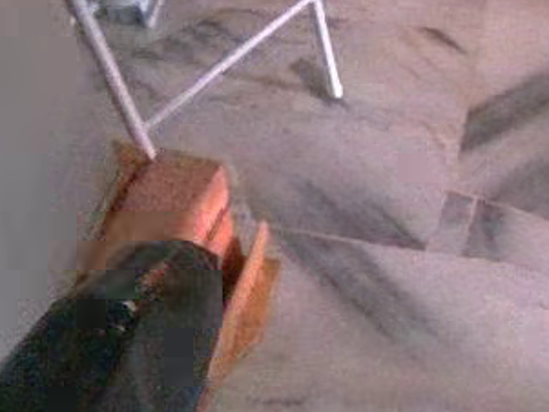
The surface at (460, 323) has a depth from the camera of 95.5 cm.
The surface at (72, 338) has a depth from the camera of 7.4 cm.
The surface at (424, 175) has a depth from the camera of 115.5 cm.
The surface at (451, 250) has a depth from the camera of 104.5 cm.
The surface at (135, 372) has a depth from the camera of 7.3 cm.
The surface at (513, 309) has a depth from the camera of 96.5 cm.
